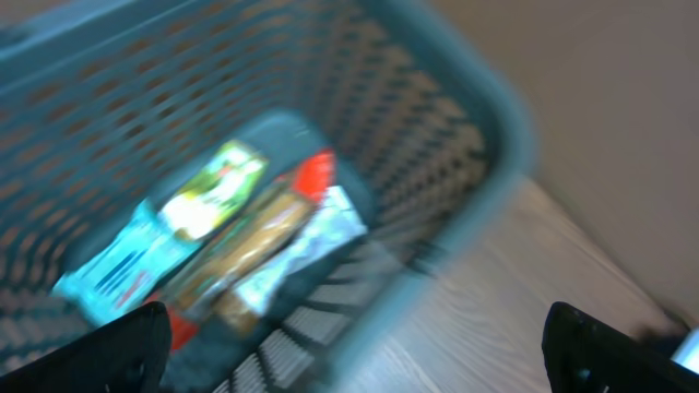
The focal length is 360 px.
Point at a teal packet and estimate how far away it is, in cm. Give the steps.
Pixel: (110, 285)
Endpoints: (107, 248), (148, 292)
Size in pixels = √((148 - 107)² + (292 - 248)²) = 60 px
Actual size ≈ 6.6 cm
Depth = focal length · actual size / size in pixels = 360 · 6.6 / 60 = 39.6 cm
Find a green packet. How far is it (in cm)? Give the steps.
Pixel: (214, 194)
Endpoints: (176, 233), (256, 151)
Size in pixels = √((256 - 176)² + (233 - 151)²) = 115 px
Actual size ≈ 13.6 cm
Depth = focal length · actual size / size in pixels = 360 · 13.6 / 115 = 42.6 cm
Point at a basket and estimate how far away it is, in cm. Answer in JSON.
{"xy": [142, 81], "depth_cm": 30.6}
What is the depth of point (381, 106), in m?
0.389
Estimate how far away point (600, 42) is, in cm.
45.2
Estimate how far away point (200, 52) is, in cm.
33.3
